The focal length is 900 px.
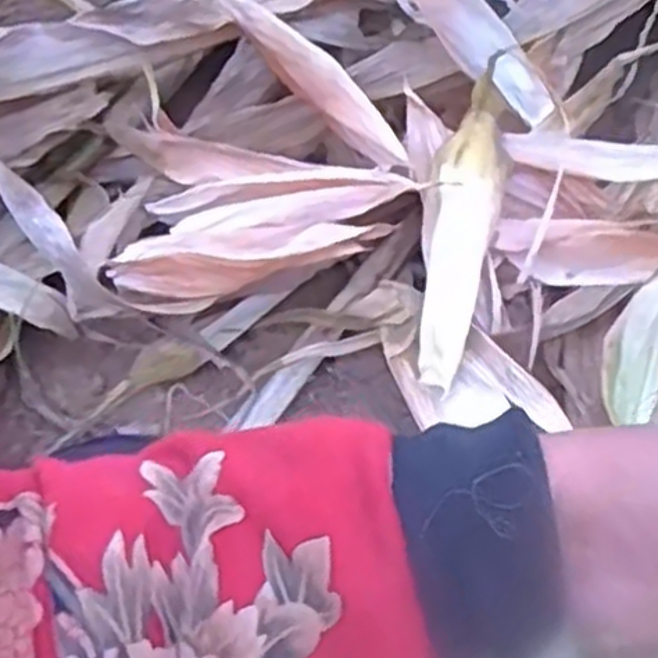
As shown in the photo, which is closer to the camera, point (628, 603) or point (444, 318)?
point (628, 603)

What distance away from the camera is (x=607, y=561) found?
25.8 centimetres

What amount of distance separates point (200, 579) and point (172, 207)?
536 mm

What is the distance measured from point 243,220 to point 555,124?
258mm

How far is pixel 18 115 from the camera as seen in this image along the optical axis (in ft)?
2.616

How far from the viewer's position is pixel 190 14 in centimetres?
71.1

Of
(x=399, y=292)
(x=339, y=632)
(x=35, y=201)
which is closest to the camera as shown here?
(x=339, y=632)

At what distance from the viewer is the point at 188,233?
734 mm

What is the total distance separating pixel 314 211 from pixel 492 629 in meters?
0.439

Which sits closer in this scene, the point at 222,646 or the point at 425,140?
the point at 222,646

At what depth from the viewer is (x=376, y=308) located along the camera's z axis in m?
0.692

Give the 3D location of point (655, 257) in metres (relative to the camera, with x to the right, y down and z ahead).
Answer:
(0.247, -0.054, 0.656)

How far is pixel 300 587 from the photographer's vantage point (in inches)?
10.07

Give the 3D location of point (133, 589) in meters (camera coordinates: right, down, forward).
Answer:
(-0.054, 0.073, 0.258)

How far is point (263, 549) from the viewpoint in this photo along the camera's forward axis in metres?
0.259

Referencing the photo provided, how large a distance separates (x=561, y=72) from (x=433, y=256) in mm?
200

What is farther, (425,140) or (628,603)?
(425,140)

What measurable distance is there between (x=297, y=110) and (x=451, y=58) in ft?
0.470

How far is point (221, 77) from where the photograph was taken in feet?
2.873

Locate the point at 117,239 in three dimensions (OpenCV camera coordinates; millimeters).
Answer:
(-170, -73, 747)

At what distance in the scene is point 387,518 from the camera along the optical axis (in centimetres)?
25.8

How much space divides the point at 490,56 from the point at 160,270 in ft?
0.999

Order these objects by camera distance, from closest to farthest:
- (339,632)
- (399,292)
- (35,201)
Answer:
(339,632), (35,201), (399,292)
